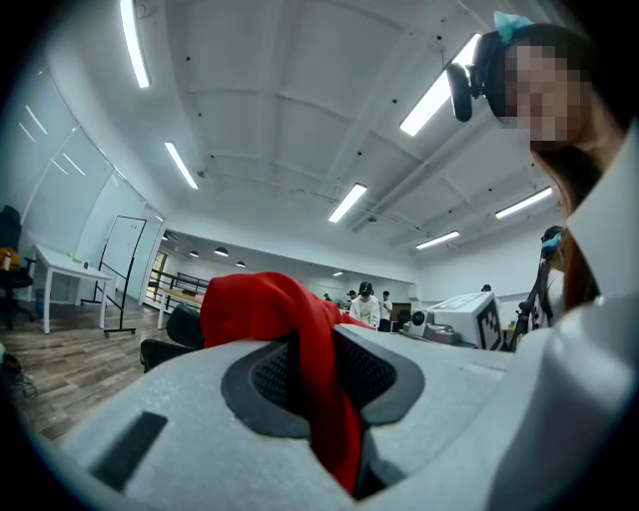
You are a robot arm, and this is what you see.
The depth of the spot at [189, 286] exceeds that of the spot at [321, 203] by 3.32 m.
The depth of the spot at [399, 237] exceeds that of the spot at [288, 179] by 1.44 m.
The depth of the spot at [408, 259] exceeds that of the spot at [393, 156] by 3.05 m.
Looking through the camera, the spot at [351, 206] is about 2.75 m away.
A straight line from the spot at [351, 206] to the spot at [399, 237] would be 3.24 m long.
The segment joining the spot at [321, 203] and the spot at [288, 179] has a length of 1.17 m.
